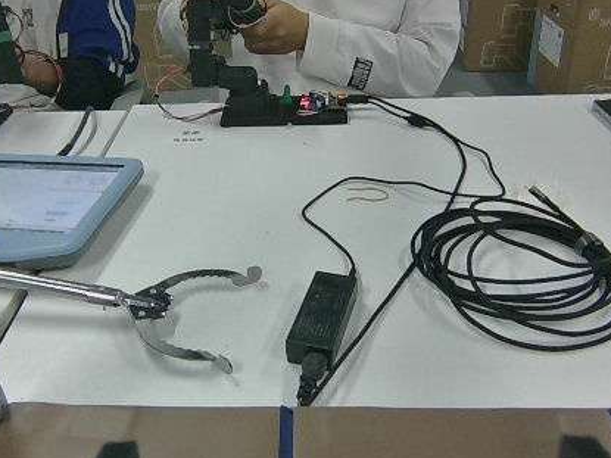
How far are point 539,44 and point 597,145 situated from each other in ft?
6.271

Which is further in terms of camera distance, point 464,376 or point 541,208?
point 541,208

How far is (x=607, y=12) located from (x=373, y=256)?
1.999 m

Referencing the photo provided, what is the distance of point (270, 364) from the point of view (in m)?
0.647

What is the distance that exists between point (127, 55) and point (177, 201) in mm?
619

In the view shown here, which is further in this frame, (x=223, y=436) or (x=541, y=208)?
(x=541, y=208)

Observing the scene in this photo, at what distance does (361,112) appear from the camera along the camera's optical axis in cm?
106.5

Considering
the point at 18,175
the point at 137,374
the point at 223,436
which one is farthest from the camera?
the point at 18,175

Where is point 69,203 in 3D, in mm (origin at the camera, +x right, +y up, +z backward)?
(-287, 31, -830)

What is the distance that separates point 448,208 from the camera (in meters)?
0.845

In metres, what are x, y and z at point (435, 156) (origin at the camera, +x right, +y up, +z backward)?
(0.179, 0.100, -0.947)

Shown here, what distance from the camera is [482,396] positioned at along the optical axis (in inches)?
23.97

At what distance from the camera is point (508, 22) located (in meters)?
2.805

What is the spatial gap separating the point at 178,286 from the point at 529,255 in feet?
1.264

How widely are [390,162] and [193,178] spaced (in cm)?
27.1

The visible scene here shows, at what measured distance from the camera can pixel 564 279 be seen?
0.719 meters

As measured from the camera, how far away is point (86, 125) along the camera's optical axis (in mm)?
1074

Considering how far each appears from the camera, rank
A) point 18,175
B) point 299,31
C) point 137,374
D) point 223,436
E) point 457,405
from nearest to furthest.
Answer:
point 223,436 < point 457,405 < point 137,374 < point 18,175 < point 299,31

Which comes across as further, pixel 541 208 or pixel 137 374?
pixel 541 208

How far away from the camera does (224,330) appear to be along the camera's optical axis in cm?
68.7

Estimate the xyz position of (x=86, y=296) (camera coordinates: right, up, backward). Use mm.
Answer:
(-224, -69, -700)

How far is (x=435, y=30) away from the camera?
1.281 m

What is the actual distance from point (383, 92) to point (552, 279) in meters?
0.642
